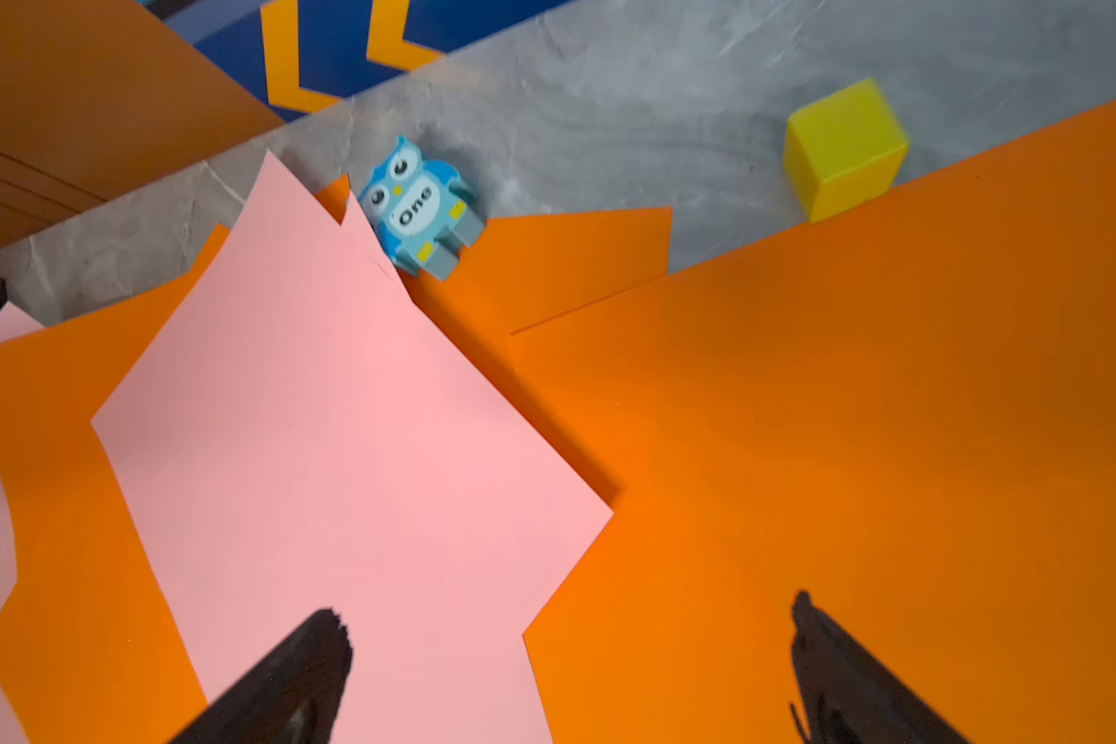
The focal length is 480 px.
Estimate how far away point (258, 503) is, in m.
0.263
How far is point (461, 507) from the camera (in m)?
0.222
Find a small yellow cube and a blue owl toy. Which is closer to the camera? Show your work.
Small yellow cube: at (844, 136), depth ≈ 17.2 cm
Blue owl toy: at (418, 196), depth ≈ 24.9 cm
Depths: 17.2 < 24.9
Answer: small yellow cube
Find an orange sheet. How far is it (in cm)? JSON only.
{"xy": [930, 412], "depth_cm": 17.0}
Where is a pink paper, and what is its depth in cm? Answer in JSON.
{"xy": [333, 471], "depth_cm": 25.1}
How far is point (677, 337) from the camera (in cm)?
20.5
